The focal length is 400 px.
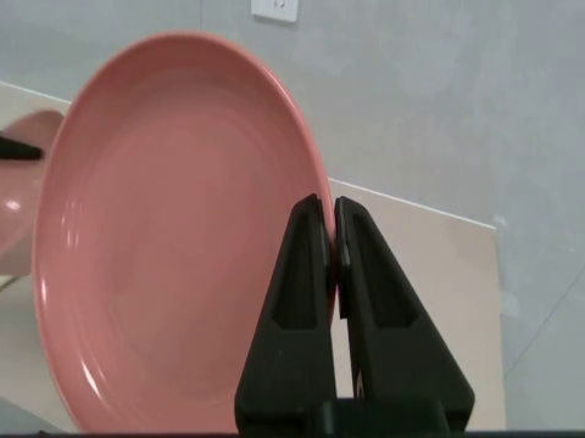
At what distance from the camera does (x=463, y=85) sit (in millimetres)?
627

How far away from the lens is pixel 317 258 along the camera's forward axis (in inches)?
3.84

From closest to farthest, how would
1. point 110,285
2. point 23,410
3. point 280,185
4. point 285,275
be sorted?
point 285,275, point 280,185, point 110,285, point 23,410

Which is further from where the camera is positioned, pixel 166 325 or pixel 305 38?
pixel 305 38

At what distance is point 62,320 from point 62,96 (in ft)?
3.359

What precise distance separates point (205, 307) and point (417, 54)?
0.603m

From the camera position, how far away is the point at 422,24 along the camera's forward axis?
60.7 centimetres

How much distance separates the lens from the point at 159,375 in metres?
0.175

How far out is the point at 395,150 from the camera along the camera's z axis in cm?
73.0

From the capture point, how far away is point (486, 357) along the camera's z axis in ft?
1.539

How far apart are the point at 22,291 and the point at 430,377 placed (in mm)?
556

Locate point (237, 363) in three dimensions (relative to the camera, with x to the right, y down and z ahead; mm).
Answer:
(-22, 57, 155)

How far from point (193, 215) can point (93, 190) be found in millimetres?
61

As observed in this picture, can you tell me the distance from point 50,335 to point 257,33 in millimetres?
667

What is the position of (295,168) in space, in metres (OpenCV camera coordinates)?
(0.001, -0.018, 0.138)

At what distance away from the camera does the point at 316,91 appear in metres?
0.733

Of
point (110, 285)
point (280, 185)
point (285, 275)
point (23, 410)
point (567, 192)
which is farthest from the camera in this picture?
point (567, 192)

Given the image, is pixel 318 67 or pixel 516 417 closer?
pixel 318 67

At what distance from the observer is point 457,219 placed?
705mm

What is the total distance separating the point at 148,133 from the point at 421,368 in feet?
0.502

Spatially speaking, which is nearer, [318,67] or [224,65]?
[224,65]

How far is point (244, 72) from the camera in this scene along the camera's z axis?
0.462 ft

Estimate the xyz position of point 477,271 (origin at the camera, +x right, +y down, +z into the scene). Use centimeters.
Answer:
(28.0, 8.1, 59.4)
